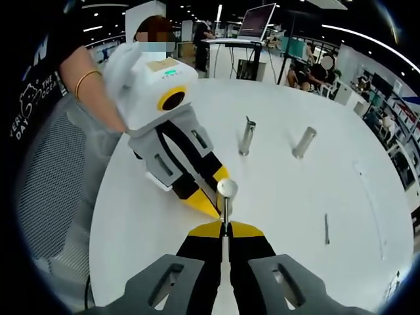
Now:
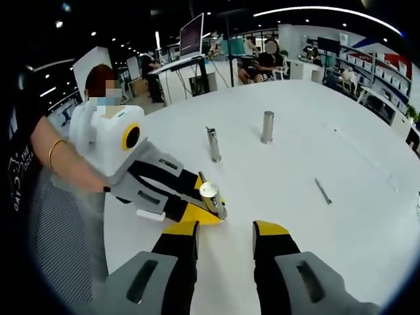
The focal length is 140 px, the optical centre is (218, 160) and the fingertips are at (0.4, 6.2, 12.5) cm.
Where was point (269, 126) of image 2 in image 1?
[306, 142]
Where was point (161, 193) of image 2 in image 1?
[178, 167]
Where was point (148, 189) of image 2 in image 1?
[167, 156]
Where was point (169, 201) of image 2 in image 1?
[182, 177]
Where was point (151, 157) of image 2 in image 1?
[185, 124]
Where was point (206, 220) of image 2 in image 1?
[206, 210]
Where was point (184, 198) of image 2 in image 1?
[198, 181]
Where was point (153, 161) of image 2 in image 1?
[185, 129]
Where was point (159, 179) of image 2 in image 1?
[183, 149]
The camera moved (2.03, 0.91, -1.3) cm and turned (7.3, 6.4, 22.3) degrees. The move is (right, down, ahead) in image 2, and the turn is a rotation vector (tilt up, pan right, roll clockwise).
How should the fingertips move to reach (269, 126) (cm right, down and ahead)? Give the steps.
In image 1: (306, 142)
Lens distortion: too large to triangulate
Estimated depth ~ 24.7 cm
Right of the camera ~ 9.5 cm
Down from the camera ~ -6.4 cm
Offset = (right, down, depth) - fingertips = (9.5, -6.4, 24.7) - (0.4, 6.2, 12.5) = (9.1, -12.6, 12.2) cm
Between the fingers? no
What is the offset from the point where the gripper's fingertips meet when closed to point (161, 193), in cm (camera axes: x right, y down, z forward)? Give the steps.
In image 1: (178, 167)
Lens distortion: too large to triangulate
Estimated depth ~ 14.0 cm
Right of the camera ~ -6.2 cm
Down from the camera ~ 3.7 cm
Offset = (right, down, depth) - fingertips = (-6.2, 3.7, 14.0) - (0.4, 6.2, 12.5) = (-6.6, -2.5, 1.5) cm
Between the fingers? no
